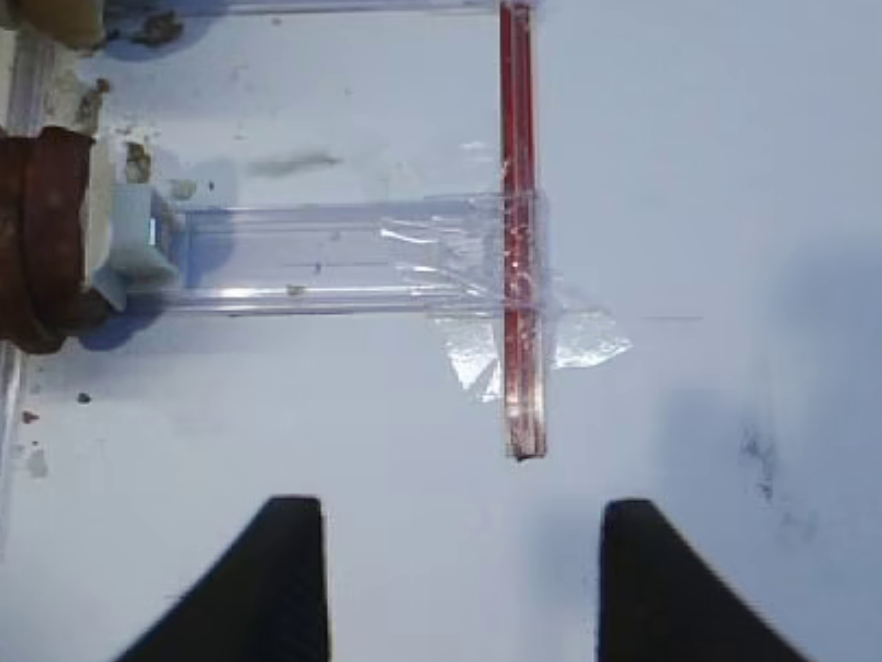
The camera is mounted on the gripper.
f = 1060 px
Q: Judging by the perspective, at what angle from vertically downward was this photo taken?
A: 15 deg
